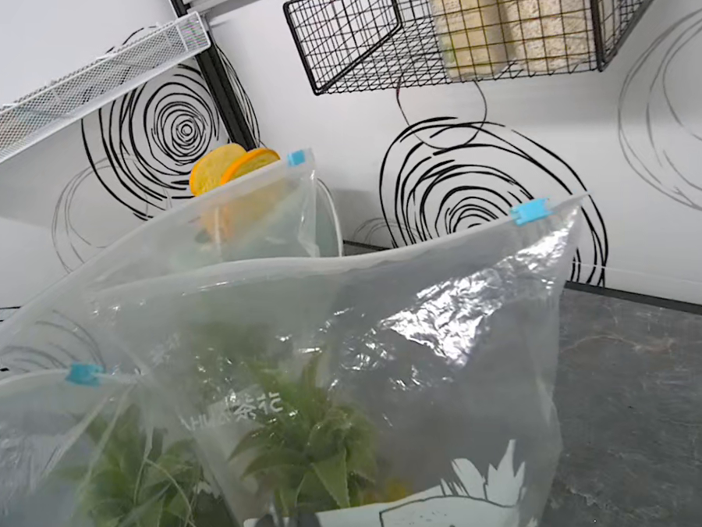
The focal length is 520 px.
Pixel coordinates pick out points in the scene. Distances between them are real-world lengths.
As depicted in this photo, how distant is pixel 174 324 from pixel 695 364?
0.467 meters

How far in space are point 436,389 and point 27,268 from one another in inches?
27.26

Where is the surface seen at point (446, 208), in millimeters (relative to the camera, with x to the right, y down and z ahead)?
(127, -74, 748)

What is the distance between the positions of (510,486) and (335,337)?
11.9 centimetres

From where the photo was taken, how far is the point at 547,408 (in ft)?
0.960

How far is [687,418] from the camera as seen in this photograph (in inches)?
18.69

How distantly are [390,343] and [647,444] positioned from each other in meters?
0.309

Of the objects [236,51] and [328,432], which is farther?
[236,51]

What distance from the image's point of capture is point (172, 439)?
1.003 feet

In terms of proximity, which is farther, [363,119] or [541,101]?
[363,119]

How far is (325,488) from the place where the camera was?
0.297 meters

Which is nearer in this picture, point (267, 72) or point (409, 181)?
point (409, 181)

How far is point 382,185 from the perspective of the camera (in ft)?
2.632

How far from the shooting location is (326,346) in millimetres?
280

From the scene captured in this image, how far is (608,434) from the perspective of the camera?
1.582ft

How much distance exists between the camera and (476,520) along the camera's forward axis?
299 mm

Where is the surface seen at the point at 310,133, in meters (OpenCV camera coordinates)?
(-0.070, -0.198, 0.841)

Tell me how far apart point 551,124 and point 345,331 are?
41.6cm

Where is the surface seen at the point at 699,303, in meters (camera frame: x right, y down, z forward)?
(0.354, 0.036, 0.595)

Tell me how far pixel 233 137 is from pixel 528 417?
0.773 m

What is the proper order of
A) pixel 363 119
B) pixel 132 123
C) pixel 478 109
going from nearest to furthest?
pixel 478 109, pixel 363 119, pixel 132 123

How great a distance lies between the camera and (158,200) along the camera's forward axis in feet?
2.811

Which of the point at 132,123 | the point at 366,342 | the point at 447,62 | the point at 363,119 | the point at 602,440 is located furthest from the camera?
the point at 132,123
